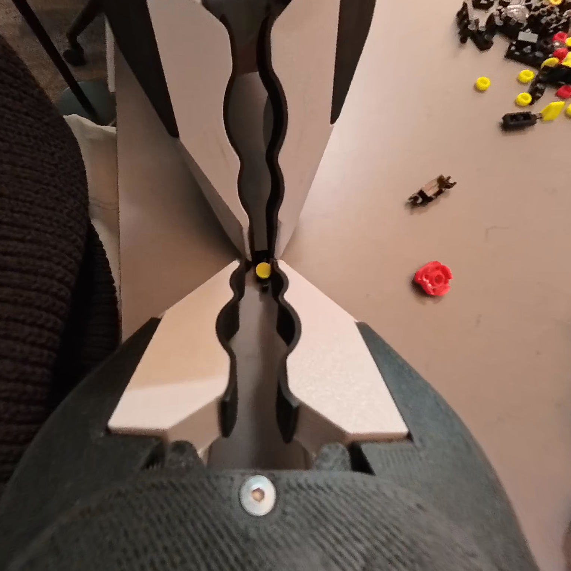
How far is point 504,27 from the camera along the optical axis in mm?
219

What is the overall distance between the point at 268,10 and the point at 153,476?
157mm

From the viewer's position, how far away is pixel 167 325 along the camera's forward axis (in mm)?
89

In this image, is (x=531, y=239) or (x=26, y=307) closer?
(x=26, y=307)

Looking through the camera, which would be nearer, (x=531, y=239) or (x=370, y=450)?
(x=370, y=450)

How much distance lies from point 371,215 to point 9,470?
0.193m

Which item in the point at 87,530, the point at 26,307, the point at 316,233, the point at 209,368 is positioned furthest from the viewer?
the point at 316,233

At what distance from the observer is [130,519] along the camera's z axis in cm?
4.4

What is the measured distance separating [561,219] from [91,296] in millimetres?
260

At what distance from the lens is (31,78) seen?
13.7 centimetres

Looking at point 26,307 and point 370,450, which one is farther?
point 26,307

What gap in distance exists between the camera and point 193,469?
5.4cm

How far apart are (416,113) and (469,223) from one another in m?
0.078

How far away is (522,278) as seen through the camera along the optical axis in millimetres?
171

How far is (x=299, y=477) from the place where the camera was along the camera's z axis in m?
0.052

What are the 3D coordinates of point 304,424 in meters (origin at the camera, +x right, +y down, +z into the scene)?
(0.004, 0.033, 0.071)

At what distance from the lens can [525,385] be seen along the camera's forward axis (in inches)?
6.09

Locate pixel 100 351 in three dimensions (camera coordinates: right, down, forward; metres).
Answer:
(-0.094, 0.033, 0.142)

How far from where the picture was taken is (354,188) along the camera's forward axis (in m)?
0.176

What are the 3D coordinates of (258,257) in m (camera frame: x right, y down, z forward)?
(-0.015, -0.014, 0.156)

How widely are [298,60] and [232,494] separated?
132mm

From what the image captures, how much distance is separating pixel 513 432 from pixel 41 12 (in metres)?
1.784

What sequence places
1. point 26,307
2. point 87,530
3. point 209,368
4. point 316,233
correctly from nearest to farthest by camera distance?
point 87,530 < point 209,368 < point 26,307 < point 316,233
